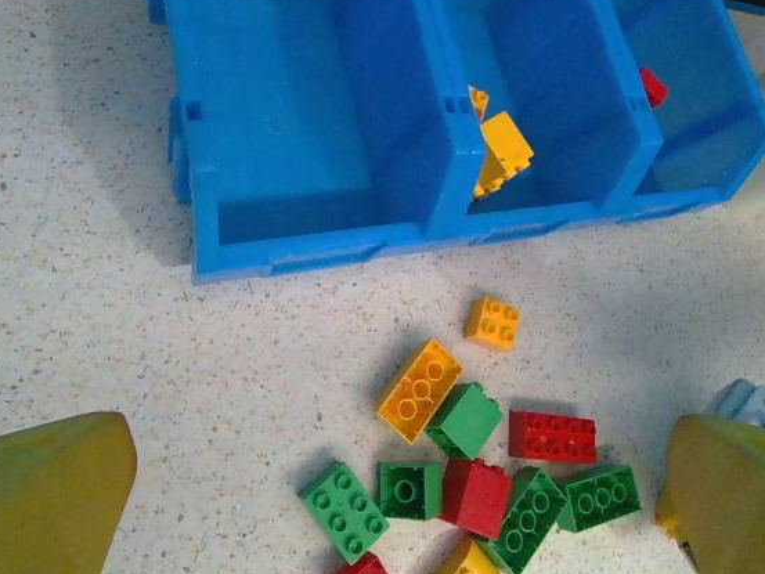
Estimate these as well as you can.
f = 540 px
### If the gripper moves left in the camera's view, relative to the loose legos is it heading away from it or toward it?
away from it

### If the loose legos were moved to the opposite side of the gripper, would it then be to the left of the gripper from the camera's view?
yes

